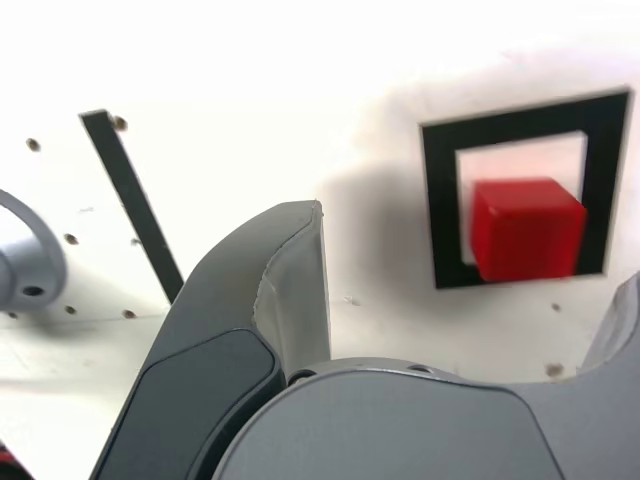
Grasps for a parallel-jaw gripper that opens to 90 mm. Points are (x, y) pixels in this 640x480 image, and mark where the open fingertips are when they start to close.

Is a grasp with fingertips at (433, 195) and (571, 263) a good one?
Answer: Yes

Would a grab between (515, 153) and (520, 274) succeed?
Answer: Yes

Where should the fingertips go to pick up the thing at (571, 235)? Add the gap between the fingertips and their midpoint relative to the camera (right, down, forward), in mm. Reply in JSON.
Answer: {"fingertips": [[503, 283], [522, 142]], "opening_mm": 84, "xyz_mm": [105, -11, 209]}

